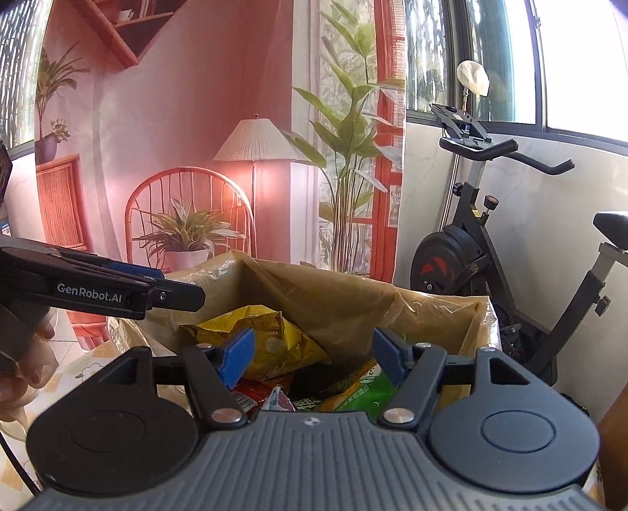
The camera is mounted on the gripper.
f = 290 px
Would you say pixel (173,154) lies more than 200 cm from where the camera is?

no

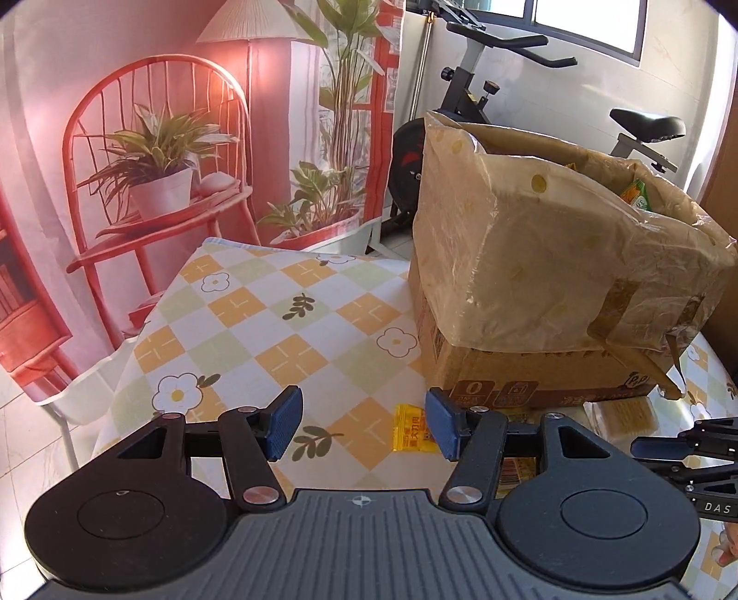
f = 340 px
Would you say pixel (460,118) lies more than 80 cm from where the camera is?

yes

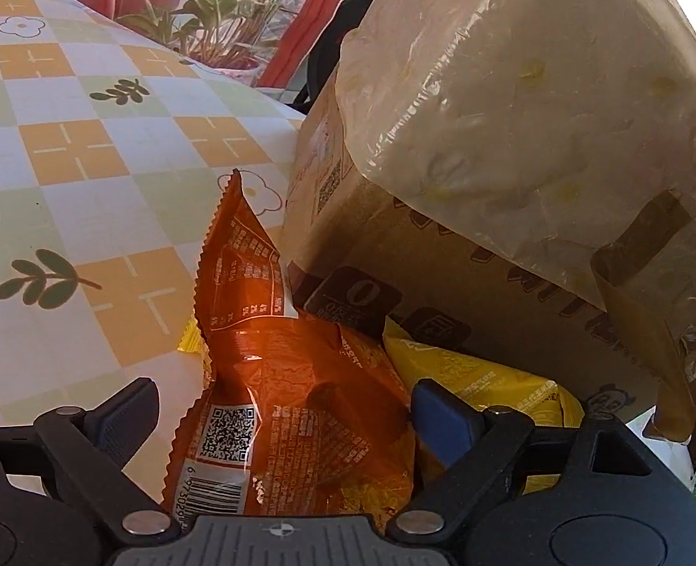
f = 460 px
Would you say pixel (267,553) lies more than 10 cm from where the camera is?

no

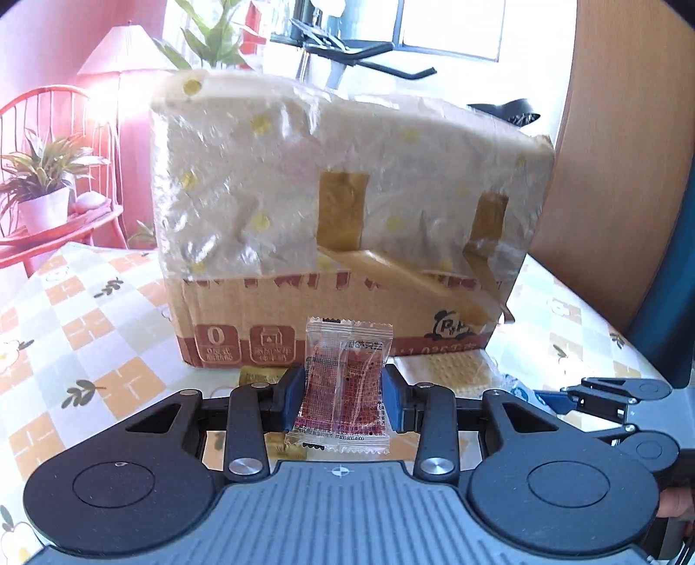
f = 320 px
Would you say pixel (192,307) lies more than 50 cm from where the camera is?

no

